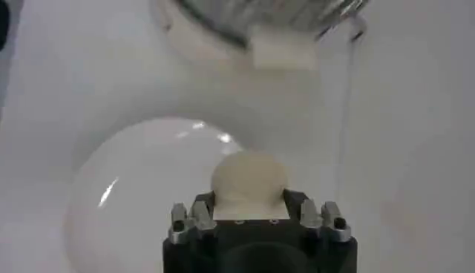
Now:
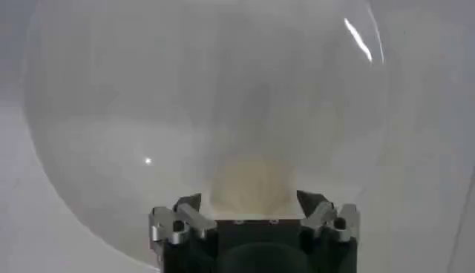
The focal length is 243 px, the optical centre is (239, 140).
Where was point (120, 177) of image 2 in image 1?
[111, 259]
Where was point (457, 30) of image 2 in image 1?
[306, 163]
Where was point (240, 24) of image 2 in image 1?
[183, 170]
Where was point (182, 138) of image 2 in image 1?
[149, 233]
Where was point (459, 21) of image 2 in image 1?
[306, 159]
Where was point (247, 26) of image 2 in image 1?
[187, 171]
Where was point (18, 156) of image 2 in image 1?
[51, 250]
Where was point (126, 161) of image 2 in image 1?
[115, 249]
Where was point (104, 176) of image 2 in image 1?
[101, 258]
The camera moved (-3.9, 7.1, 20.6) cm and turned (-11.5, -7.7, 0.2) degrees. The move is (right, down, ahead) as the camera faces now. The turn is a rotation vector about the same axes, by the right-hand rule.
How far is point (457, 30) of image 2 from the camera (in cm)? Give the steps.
In image 1: (306, 163)
Lens distortion: small
Corrected for the turn = (306, 163) rotated by (11.5, 7.7, -0.2) degrees = (343, 114)
Shift in x = 343 - 457 = -114 px
Pixels from centre = 343 - 239 = 104 px
Depth = (focal length * move right - pixels from centre * move ahead) / shift = (243 * (-3.9) - 104 * 20.6) / (-114) = (-947.7 - 2142.4) / (-114) = -3090.1 / (-114) = 27.1 cm
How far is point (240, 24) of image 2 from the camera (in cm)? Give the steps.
In image 1: (183, 170)
Lens distortion: small
Corrected for the turn = (183, 170) rotated by (11.5, 7.7, -0.2) degrees = (217, 121)
Shift in y = 121 - 24 = 97 px
Pixels from centre = 121 - 140 = -19 px
Depth = (focal length * move down - pixels from centre * move ahead) / shift = (243 * 7.1 - (-19) * 20.6) / 97 = (1725.3 - (-391.4)) / 97 = 2116.7 / 97 = 21.8 cm
